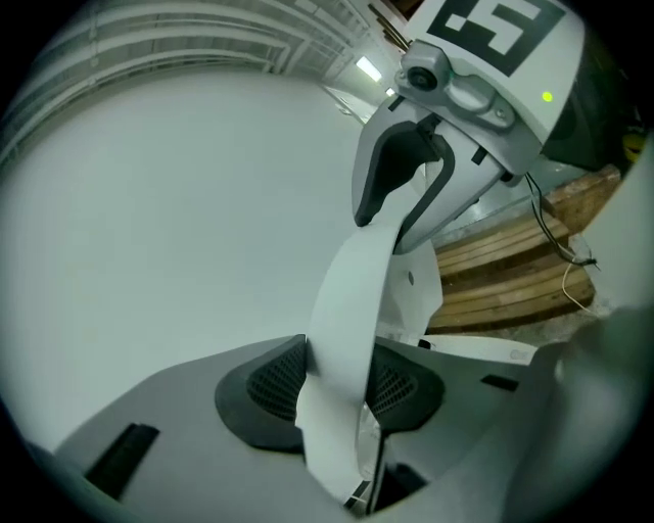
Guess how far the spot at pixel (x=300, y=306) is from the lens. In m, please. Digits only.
0.511

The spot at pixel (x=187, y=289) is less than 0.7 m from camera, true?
yes

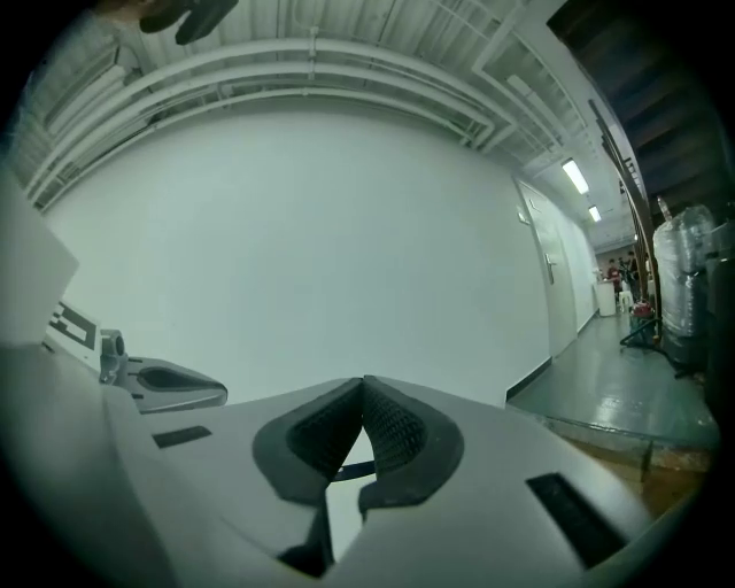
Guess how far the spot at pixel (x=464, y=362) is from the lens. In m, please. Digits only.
0.908

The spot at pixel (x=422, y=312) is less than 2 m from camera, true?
yes

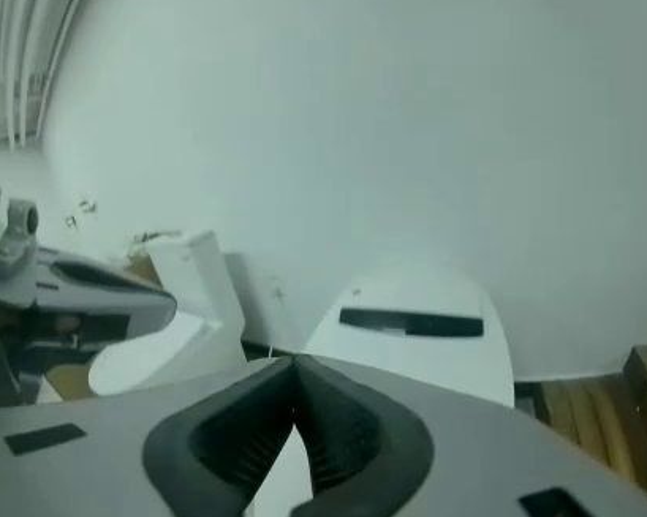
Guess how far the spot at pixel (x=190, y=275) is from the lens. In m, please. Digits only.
0.845

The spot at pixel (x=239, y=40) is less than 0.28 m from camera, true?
no

